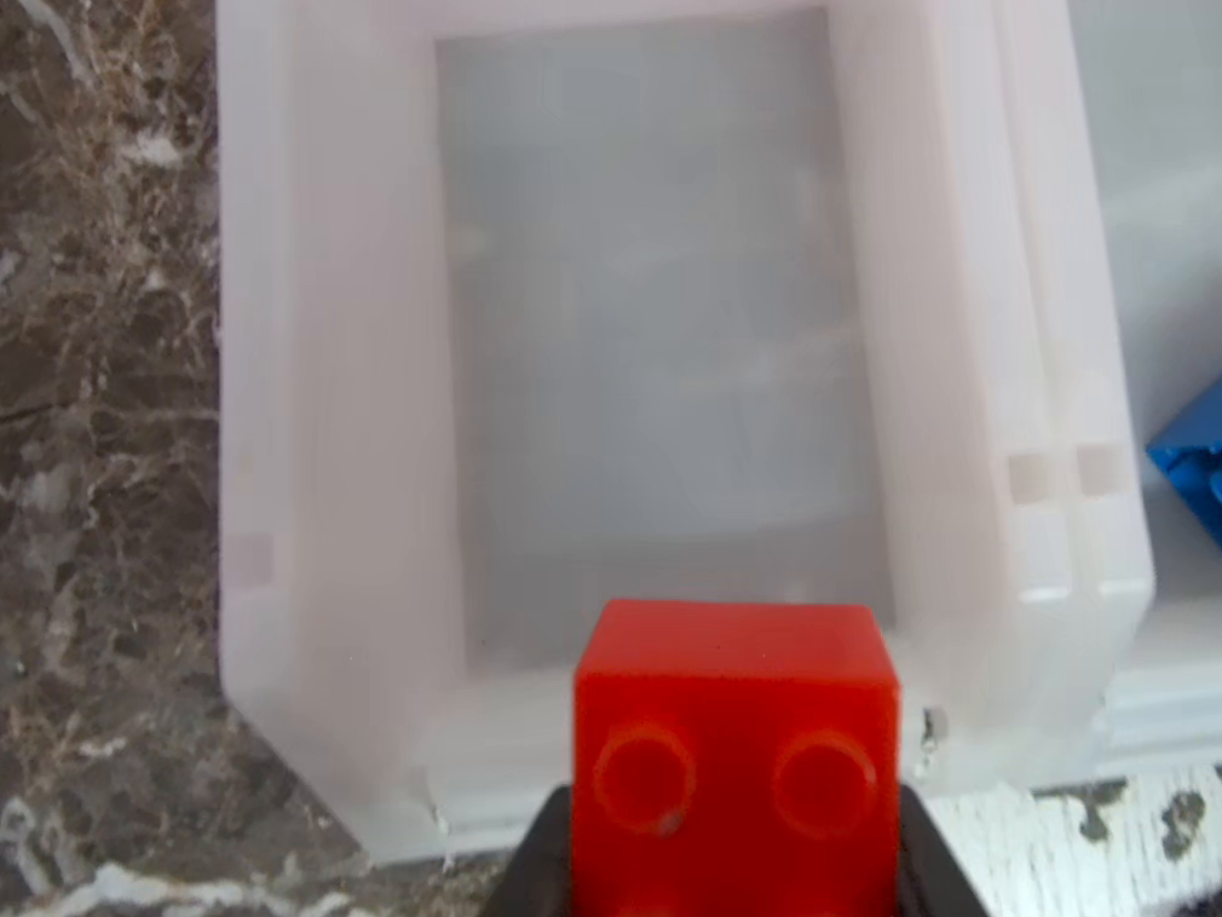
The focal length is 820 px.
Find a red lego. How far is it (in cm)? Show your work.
Pixel: (733, 698)
Endpoints: (572, 846), (898, 846)
Size in pixels = 898 − 572 = 326 px
Physical size ≈ 3.0 cm
Depth = focal length × physical size / size in pixels = 820 × 3.0 / 326 = 7.5 cm
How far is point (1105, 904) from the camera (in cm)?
18.5
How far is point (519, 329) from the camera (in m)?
0.20
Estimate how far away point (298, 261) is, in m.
0.12
